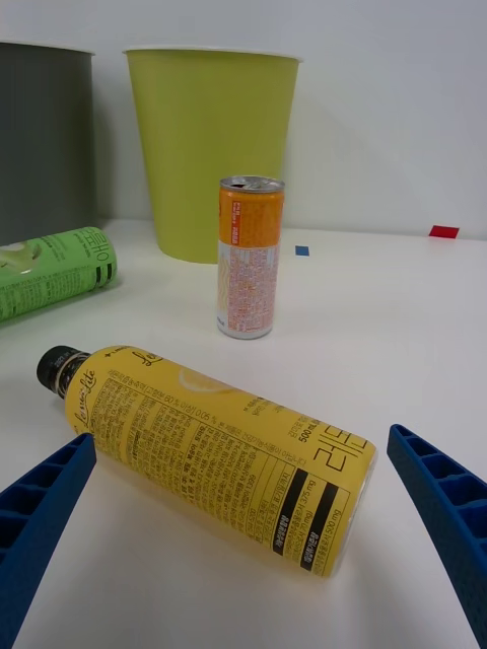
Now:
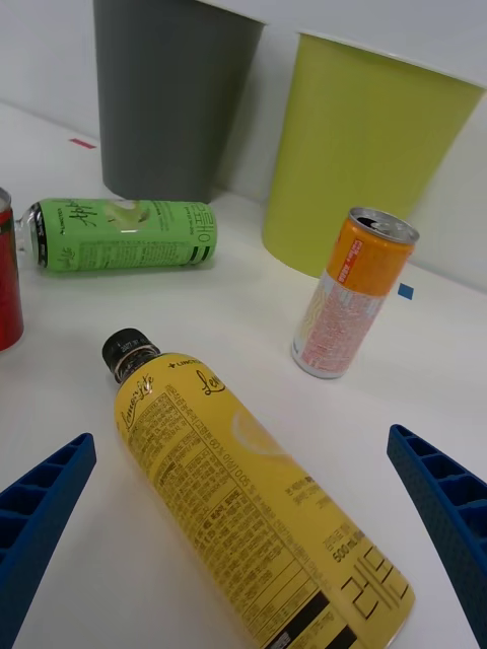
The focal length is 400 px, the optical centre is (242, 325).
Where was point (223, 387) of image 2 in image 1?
[161, 358]
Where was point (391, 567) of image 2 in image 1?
[349, 433]
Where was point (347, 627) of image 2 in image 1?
[328, 483]
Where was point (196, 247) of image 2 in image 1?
[98, 268]
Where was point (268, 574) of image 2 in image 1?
[252, 477]
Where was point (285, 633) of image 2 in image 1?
[283, 516]
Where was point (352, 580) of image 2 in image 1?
[320, 450]
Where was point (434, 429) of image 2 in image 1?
[361, 345]
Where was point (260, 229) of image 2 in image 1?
[155, 241]
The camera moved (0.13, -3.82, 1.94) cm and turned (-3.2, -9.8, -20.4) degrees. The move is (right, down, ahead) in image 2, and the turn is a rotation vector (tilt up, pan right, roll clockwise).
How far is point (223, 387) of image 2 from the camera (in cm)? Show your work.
Same point in image 1: (161, 358)
Lens distortion: small
Without the rotation = (161, 358) rotated by (3.2, 9.8, 20.4) degrees = (227, 318)
Shift in y = 318 − 387 = -69 px
Pixels from centre = 318 − 325 = -7 px
Depth = (focal length × move down − pixels from centre × move ahead) ÷ shift = (400 × (-3.82) − (-7) × 1.94) ÷ (-69) = (-1528 − (-13.58)) ÷ (-69) = -1514.42 ÷ (-69) = 21.9 cm
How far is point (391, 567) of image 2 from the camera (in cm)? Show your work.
Same point in image 1: (349, 433)
Lens distortion: small
Without the rotation = (349, 433) rotated by (3.2, 9.8, 20.4) degrees = (379, 459)
Shift in y = 459 − 567 = -108 px
Pixels from centre = 459 − 325 = 134 px
Depth = (focal length × move down − pixels from centre × move ahead) ÷ shift = (400 × (-3.82) − 134 × 1.94) ÷ (-108) = (-1528 − 259.96) ÷ (-108) = -1787.96 ÷ (-108) = 16.6 cm
